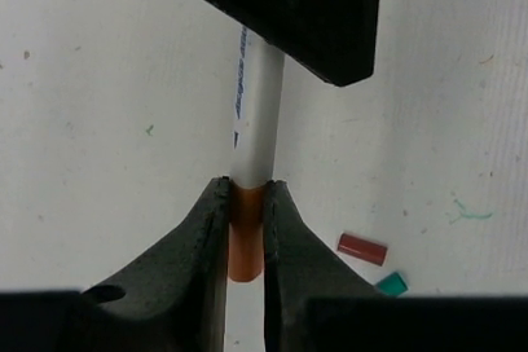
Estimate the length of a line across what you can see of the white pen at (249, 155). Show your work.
Physical span: about 1.1 cm
Endpoints: (233, 154), (273, 157)
Apparent span = sqrt((273 - 233)^2 + (157 - 154)^2) = 40 px
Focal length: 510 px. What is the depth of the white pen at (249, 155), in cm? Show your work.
Distance = focal length * physical span / apparent span = 510 * 1.1 / 40 = 14.0 cm
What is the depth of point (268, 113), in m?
0.14
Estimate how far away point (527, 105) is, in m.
0.31
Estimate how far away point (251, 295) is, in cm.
34.1
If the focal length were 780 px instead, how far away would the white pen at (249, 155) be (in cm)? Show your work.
Distance = focal length * physical span / apparent span = 780 * 1.1 / 40 = 21.5 cm
